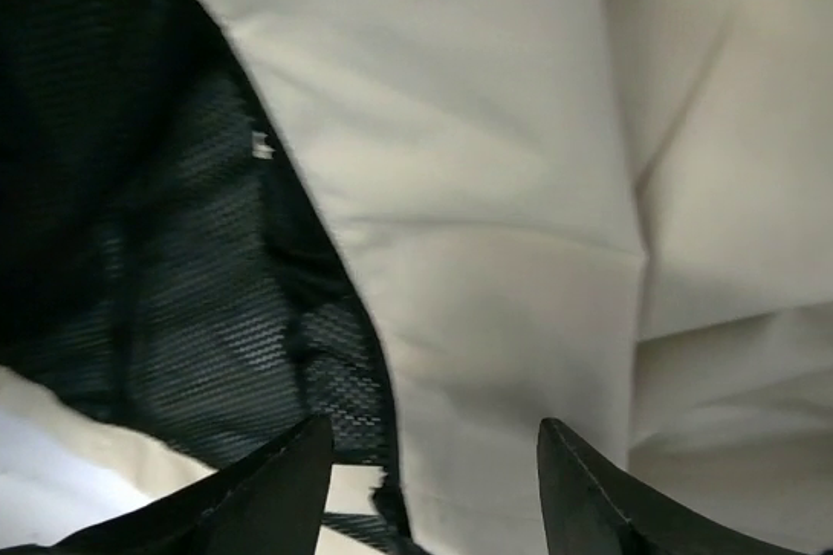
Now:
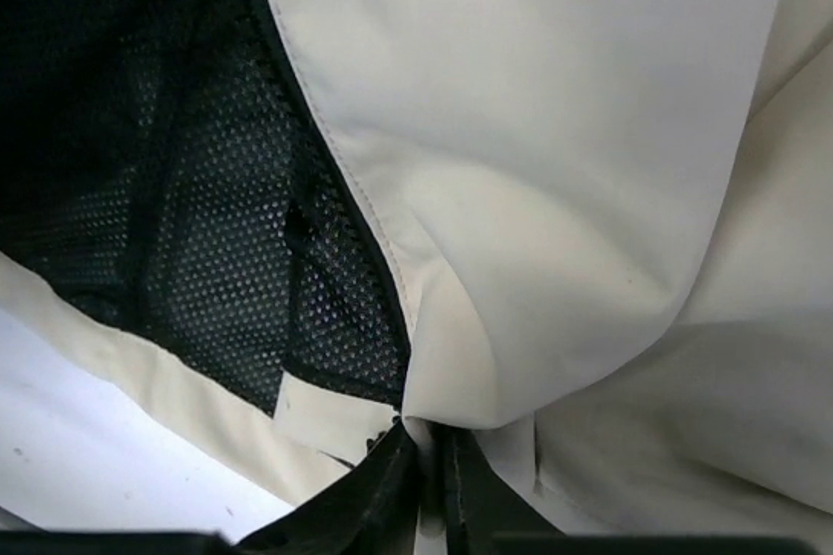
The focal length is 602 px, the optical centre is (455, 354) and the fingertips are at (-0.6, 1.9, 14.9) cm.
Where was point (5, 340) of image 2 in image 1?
[18, 442]
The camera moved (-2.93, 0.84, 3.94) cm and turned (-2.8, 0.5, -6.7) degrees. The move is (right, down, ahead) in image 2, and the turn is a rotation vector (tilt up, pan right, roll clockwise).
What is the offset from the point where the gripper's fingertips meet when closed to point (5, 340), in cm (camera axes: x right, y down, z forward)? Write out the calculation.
Same point in image 1: (18, 442)
Lens distortion: small
Without the rotation = (18, 442) rotated by (2.8, -0.5, 6.7) degrees = (6, 361)
Disparity in y = 361 − 340 = 21 px
Pixels from centre = 361 − 354 = 7 px
Depth = (focal length × move down − pixels from centre × move ahead) / disparity = (602 × 0.84 − 7 × 3.94) / 21 = (505.68 − 27.58) / 21 = 478.1 / 21 = 22.8 cm
Right of the camera ≈ -17.3 cm
Down from the camera ≈ -0.6 cm
Offset = (right, down, depth) − fingertips = (-17.3, -0.6, 22.8) − (-0.6, 1.9, 14.9) = (-16.7, -2.5, 7.9) cm
Between the fingers? no
